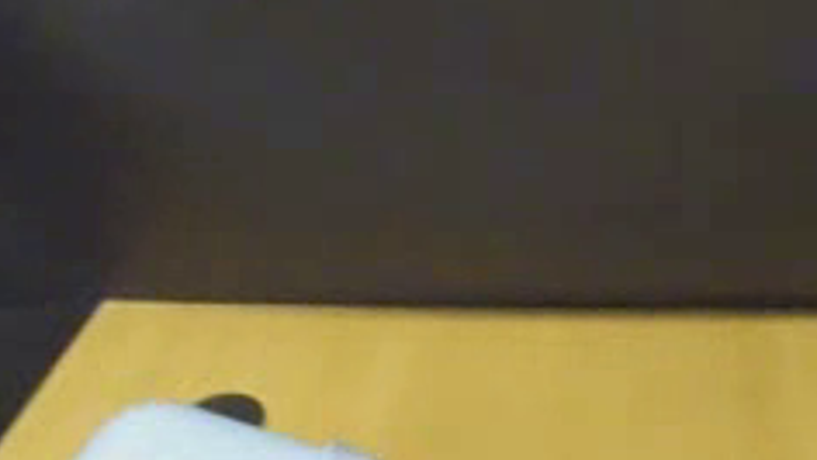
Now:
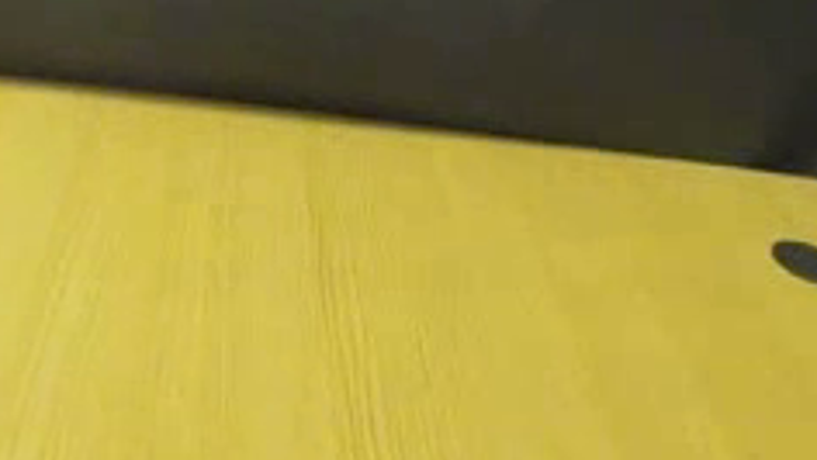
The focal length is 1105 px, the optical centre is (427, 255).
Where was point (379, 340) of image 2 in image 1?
out of view
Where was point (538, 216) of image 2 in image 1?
out of view
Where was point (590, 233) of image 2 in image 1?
out of view
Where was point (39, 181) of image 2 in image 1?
out of view
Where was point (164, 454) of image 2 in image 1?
out of view
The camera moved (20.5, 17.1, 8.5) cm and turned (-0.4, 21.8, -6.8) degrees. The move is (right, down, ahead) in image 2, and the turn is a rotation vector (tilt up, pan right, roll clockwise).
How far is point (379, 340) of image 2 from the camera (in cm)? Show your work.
Match in image 1: out of view, so can't triangulate
Depth ≈ 48.4 cm
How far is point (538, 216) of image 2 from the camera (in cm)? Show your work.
Match in image 1: out of view, so can't triangulate
Depth ≈ 62.8 cm
